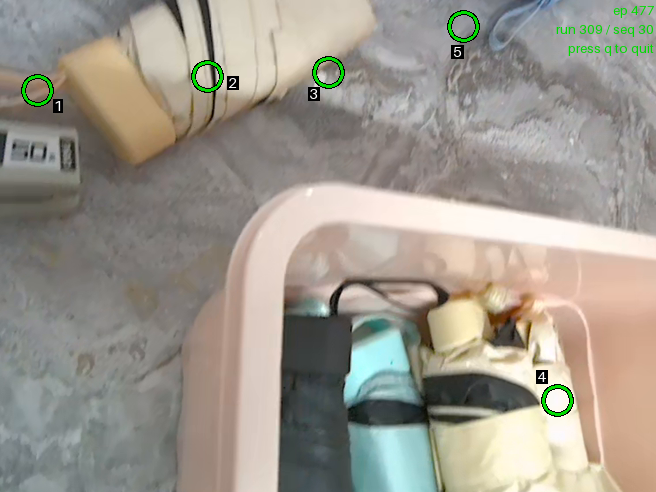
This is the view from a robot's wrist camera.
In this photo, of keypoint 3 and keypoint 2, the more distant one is keypoint 3.
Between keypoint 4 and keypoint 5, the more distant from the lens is keypoint 5.
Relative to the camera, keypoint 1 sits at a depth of eleven inches.
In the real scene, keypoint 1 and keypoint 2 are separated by three inches, point to point.
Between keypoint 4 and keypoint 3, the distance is nine inches.
